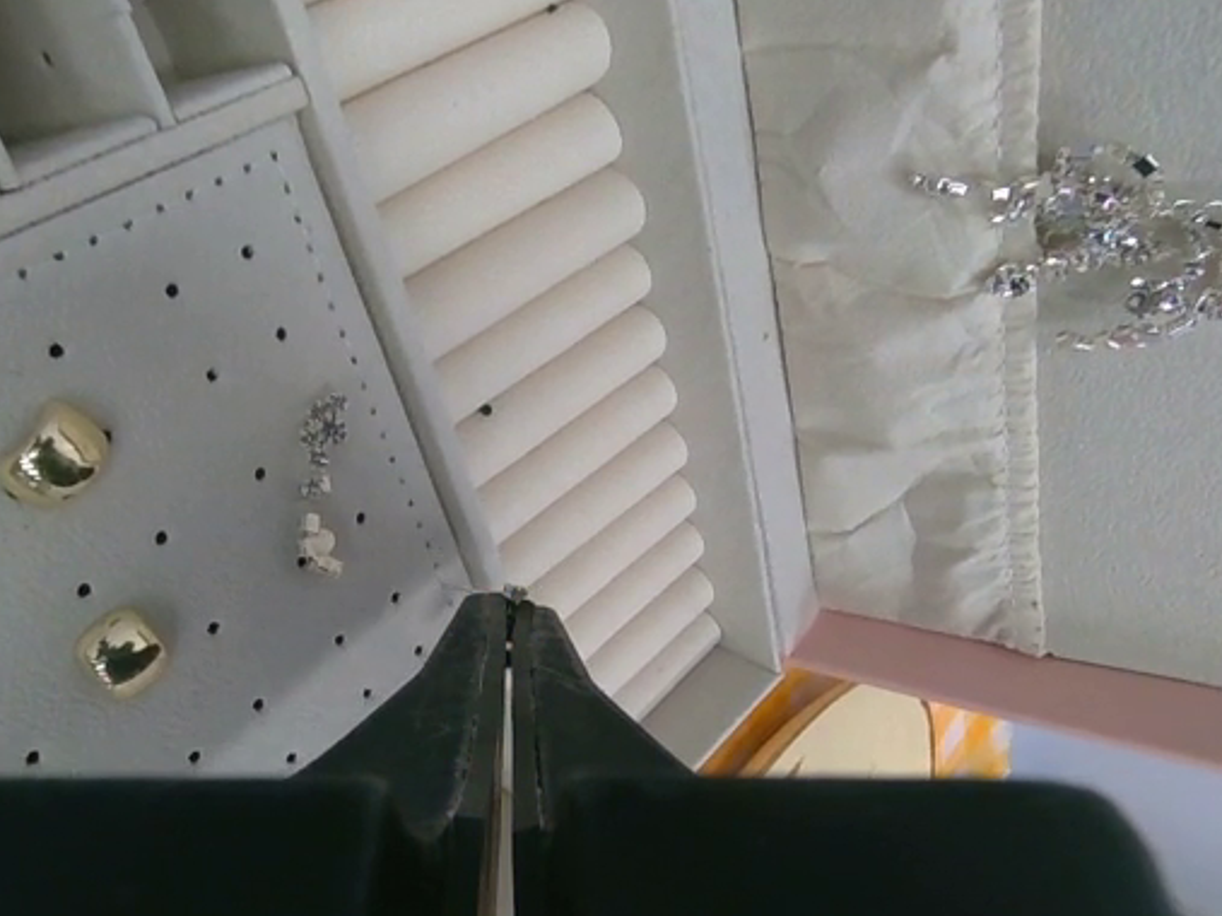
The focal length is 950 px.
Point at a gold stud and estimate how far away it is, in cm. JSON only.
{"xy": [63, 454], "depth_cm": 11.3}
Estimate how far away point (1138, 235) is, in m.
0.15
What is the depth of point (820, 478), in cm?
21.6
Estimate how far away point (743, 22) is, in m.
0.17
